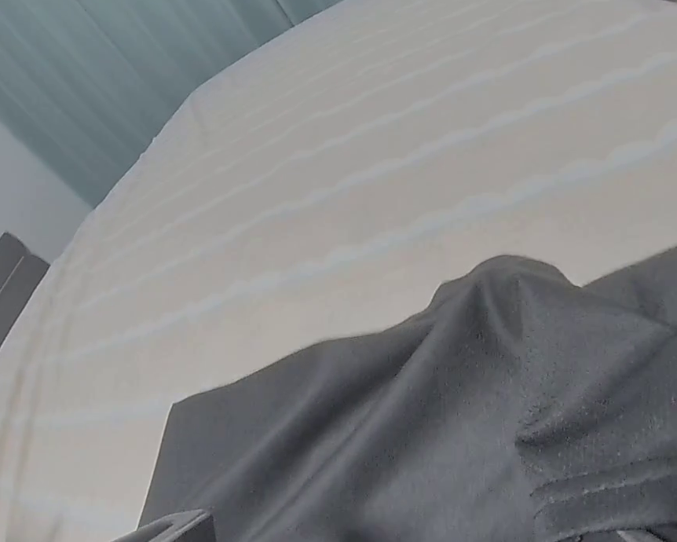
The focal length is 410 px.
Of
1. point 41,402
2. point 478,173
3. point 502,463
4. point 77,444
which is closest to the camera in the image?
point 502,463

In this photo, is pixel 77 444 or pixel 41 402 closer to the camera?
pixel 77 444

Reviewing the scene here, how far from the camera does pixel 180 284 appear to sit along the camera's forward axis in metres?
0.34

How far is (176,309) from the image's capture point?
0.32 m

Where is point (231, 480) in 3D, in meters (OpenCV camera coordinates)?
(-0.046, 0.084, 0.153)

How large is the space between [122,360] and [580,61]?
1.396 feet

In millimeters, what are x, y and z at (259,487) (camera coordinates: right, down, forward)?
(-33, 84, 146)

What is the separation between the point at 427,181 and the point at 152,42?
1.77m

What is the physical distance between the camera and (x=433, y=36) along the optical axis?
16.72 inches

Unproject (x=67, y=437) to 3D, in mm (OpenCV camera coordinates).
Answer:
(-238, 136, 302)

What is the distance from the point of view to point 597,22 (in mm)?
272

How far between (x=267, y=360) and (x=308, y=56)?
0.63m

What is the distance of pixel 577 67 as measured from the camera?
242mm

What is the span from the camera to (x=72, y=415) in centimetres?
31.9

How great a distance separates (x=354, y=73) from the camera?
1.532ft

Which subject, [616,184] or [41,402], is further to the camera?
[41,402]

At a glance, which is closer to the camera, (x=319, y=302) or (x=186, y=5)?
(x=319, y=302)

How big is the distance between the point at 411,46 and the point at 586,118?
29.4 centimetres

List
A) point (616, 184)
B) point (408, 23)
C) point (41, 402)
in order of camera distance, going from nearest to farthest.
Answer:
point (616, 184)
point (41, 402)
point (408, 23)

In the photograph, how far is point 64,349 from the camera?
16.82 inches

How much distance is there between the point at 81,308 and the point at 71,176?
6.921 ft

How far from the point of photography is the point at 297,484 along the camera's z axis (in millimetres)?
139

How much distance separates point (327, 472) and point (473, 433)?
0.05m
